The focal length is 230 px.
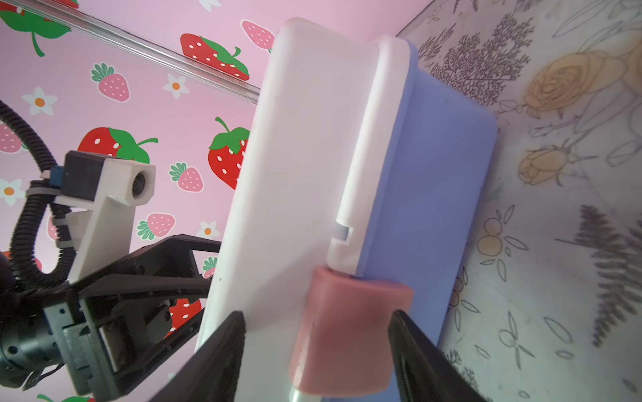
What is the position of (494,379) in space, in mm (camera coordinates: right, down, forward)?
(85, 82, 107)

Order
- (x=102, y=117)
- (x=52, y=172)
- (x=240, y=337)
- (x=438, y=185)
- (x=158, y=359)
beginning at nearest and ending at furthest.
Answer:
1. (x=240, y=337)
2. (x=438, y=185)
3. (x=158, y=359)
4. (x=52, y=172)
5. (x=102, y=117)

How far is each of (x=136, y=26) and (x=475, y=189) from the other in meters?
0.750

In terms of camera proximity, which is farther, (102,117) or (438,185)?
(102,117)

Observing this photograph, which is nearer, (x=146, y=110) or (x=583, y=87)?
(x=583, y=87)

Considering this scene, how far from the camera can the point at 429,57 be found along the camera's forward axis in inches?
8.45

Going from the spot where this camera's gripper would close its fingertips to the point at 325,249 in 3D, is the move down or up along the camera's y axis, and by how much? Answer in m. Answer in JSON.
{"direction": "up", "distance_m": 0.028}

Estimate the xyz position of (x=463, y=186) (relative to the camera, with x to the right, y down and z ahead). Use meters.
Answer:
(0.076, -0.004, 0.118)

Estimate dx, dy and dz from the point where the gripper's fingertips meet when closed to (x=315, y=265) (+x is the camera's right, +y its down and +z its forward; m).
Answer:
(0.000, -0.022, 0.004)

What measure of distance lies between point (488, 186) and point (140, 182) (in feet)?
0.823

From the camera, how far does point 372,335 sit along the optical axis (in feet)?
0.312

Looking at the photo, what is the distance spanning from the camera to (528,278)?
0.105 m

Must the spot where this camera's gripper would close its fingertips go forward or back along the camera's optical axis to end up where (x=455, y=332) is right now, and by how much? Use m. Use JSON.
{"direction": "forward", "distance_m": 0.035}

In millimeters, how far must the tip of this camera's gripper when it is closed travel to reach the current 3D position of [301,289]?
14

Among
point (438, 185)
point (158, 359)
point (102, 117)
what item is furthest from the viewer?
point (102, 117)

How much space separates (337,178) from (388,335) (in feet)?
0.224

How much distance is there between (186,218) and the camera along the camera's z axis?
658 millimetres

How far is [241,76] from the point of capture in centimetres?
62.3

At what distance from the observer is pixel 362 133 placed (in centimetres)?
9.5

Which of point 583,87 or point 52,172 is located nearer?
point 583,87

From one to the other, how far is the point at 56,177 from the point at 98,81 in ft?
2.007

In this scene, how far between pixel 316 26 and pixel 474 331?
159 mm

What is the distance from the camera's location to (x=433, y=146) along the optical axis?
4.23 inches

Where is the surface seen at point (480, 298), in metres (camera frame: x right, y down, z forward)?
(0.088, 0.052, 0.121)

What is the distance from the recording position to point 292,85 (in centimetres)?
9.0

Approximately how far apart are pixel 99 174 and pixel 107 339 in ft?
0.342

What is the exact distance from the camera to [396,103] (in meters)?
0.094
